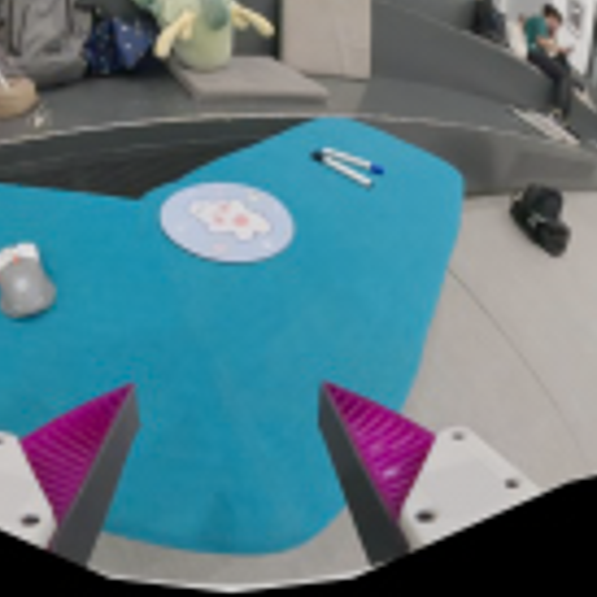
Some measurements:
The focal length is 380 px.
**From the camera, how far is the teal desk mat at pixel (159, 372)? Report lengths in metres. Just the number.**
0.361

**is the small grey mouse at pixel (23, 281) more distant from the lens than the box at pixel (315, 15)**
no

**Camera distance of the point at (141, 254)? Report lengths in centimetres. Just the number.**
46.8

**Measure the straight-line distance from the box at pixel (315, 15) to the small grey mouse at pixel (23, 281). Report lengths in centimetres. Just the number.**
150.2

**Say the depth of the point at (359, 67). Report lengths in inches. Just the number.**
58.5

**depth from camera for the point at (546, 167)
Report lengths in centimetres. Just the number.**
210.8

